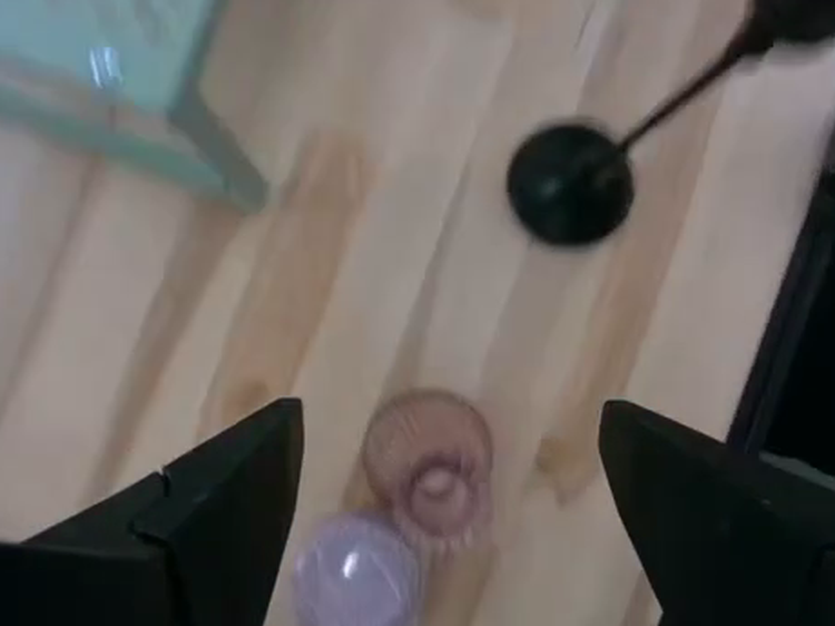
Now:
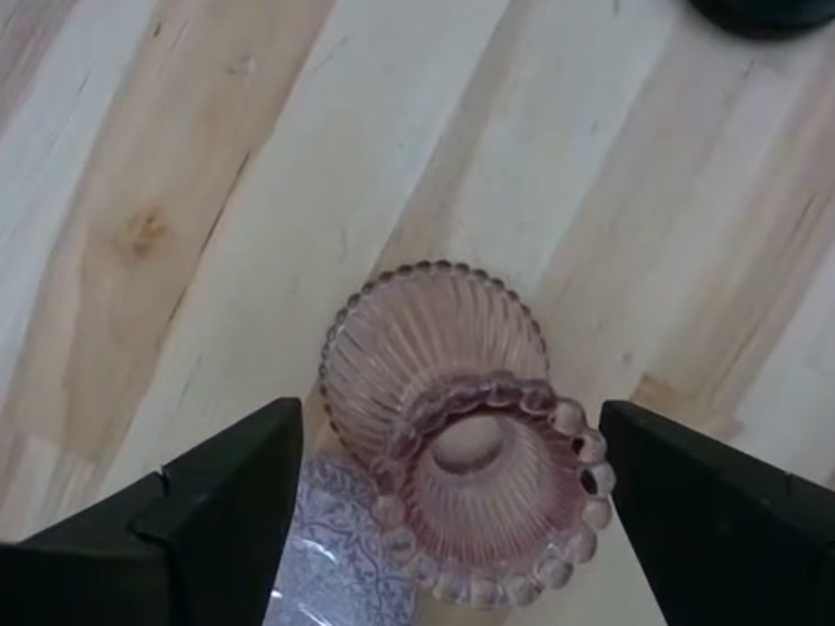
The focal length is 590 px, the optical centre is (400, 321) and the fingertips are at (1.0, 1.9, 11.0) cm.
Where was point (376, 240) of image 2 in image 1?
[378, 382]
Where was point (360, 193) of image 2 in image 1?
[367, 358]
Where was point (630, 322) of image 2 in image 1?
[530, 408]
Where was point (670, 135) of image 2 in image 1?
[534, 304]
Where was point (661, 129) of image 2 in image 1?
[529, 302]
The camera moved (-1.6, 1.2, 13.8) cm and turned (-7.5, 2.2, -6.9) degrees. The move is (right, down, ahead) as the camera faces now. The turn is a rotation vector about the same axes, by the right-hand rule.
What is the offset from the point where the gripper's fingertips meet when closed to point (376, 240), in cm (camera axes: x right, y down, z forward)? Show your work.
In image 1: (378, 382)
Lens distortion: small
Without the rotation = (378, 382) rotated by (7.5, -2.2, 6.9) degrees = (353, 300)
Parallax in y = 300 - 240 = 60 px
Pixels from centre = 300 - 321 = -21 px
Depth = (focal length * move down - pixels from centre * move ahead) / parallax = (590 * 1.2 - (-21) * 13.8) / 60 = (708 - (-289.8)) / 60 = 997.8 / 60 = 16.6 cm
Right of the camera = (x - centre x) * depth / focal length = (376 - 400) * 16.6 / 590 = -0.7 cm
Down from the camera = (y - centre y) * depth / focal length = (240 - 321) * 16.6 / 590 = -2.3 cm
Offset = (right, down, depth) - fingertips = (-0.7, -2.3, 16.6) - (1.0, 1.9, 11.0) = (-1.7, -4.2, 5.6) cm
Between the fingers? no
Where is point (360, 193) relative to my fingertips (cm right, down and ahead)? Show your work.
In image 1: (367, 358)
Lens distortion: small
Without the rotation = (367, 358) rotated by (7.5, -2.2, 6.9) degrees = (345, 275)
Parallax in y = 275 - 193 = 82 px
Pixels from centre = 275 - 321 = -46 px
Depth = (focal length * move down - pixels from centre * move ahead) / parallax = (590 * 1.2 - (-46) * 13.8) / 82 = (708 - (-634.8)) / 82 = 1342.8 / 82 = 16.4 cm
Right of the camera = (x - centre x) * depth / focal length = (360 - 400) * 16.4 / 590 = -1.1 cm
Down from the camera = (y - centre y) * depth / focal length = (193 - 321) * 16.4 / 590 = -3.6 cm
Offset = (right, down, depth) - fingertips = (-1.1, -3.6, 16.4) - (1.0, 1.9, 11.0) = (-2.1, -5.5, 5.4) cm
Between the fingers? no
